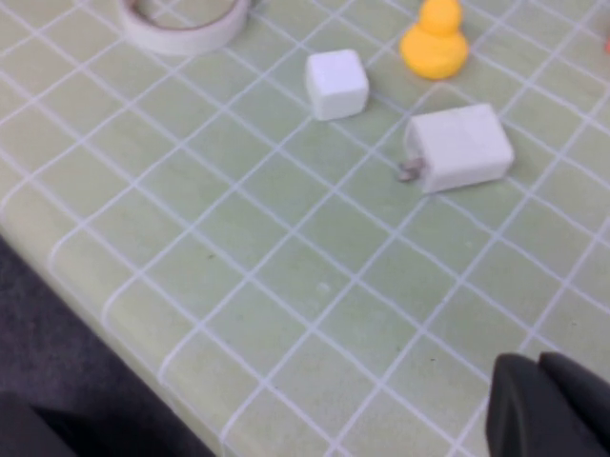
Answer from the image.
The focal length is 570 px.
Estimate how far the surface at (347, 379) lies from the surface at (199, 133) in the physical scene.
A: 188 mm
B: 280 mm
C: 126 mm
A

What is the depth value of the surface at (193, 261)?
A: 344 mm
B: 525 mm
A

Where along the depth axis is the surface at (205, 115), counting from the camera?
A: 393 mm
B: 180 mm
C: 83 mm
A

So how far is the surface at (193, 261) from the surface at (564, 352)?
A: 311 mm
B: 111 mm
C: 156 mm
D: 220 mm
D

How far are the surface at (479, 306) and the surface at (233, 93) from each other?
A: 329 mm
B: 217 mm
B

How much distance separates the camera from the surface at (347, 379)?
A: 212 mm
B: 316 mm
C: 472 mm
B

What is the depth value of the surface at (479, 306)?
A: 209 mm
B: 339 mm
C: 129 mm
B

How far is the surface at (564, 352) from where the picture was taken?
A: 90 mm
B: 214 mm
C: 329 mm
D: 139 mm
C

